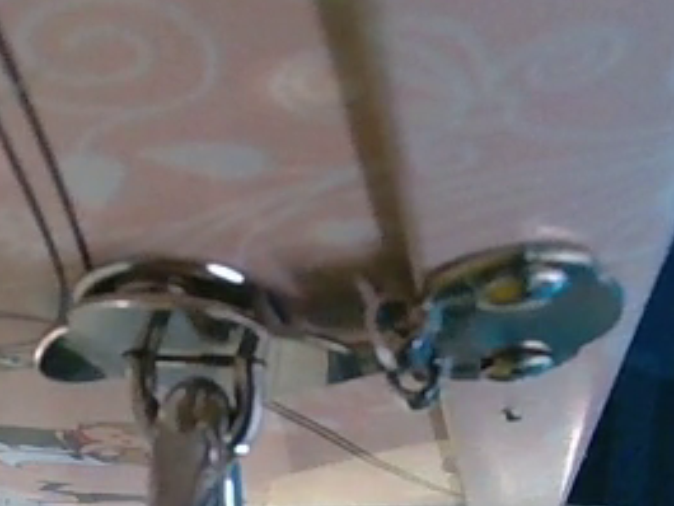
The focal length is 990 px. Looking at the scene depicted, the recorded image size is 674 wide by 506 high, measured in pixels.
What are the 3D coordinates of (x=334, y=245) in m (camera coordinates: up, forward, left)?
(0.000, 0.072, 0.000)

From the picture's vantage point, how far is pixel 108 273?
7.5 centimetres

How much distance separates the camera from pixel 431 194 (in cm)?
6.6

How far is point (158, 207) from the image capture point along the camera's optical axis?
0.067 m

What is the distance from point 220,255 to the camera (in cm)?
7.3

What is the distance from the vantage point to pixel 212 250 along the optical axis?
7.2 centimetres

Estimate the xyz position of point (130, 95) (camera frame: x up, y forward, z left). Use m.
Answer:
(0.009, 0.057, 0.012)

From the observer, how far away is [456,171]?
63mm

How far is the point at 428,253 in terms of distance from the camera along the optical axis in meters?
0.072

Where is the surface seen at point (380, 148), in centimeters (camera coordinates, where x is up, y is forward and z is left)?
(0.6, 6.1, -0.2)

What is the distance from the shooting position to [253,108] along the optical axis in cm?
5.8

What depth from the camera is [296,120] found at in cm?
5.9
